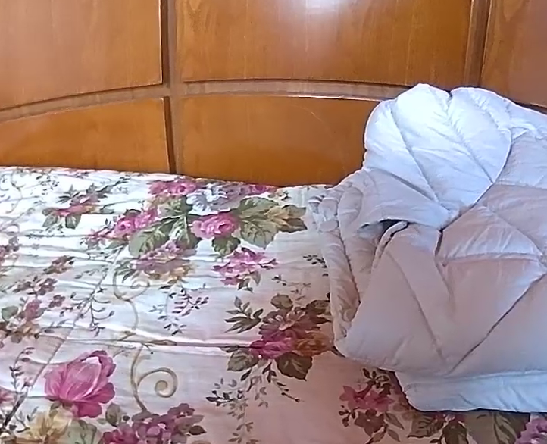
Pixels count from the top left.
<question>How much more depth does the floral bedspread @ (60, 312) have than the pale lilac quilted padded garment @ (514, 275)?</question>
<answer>Approximately 150 millimeters</answer>
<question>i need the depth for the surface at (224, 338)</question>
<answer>Approximately 337 millimeters</answer>
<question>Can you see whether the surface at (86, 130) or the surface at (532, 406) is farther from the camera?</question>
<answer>The surface at (86, 130)</answer>
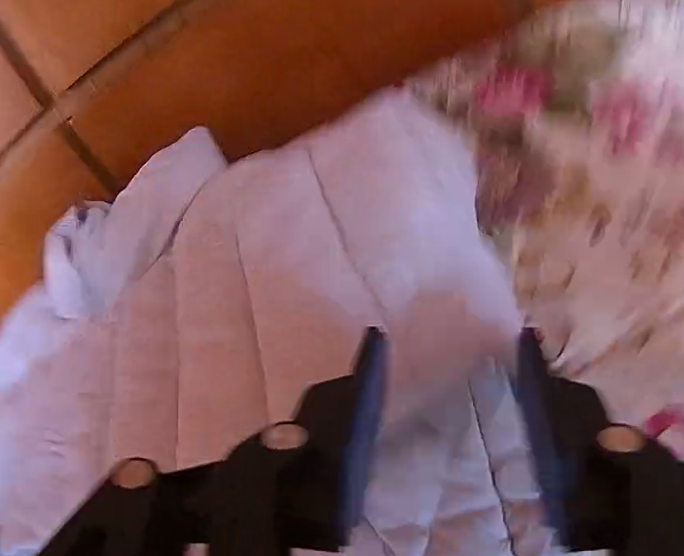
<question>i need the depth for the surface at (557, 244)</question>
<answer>Approximately 202 millimeters</answer>
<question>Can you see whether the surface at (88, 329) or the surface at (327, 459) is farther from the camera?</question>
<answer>The surface at (88, 329)</answer>
